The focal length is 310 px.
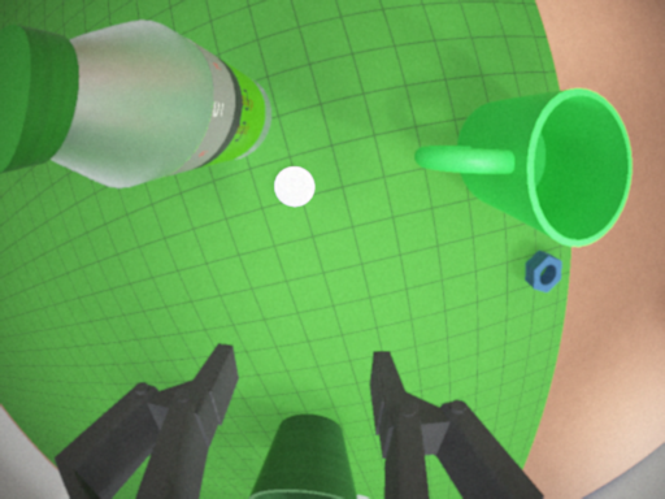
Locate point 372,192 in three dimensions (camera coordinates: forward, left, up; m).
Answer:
(0.181, -0.024, 0.034)

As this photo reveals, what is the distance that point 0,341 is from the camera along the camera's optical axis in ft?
0.834

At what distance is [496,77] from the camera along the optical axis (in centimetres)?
15.3

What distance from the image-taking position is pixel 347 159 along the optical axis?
174mm

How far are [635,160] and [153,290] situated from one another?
65.24 inches

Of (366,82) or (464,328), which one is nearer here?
(366,82)

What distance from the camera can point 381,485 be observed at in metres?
0.297

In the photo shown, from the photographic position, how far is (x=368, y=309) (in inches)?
8.20

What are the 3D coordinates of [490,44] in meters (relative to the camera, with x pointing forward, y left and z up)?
(0.145, -0.098, 0.127)

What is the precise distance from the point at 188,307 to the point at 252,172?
0.370 feet

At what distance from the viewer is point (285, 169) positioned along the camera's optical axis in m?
0.175

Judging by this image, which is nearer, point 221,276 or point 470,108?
point 470,108

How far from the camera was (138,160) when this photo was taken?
0.223 feet

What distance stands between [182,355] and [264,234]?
0.135 meters

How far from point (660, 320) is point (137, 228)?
2494 mm

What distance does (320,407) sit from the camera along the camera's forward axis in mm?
244
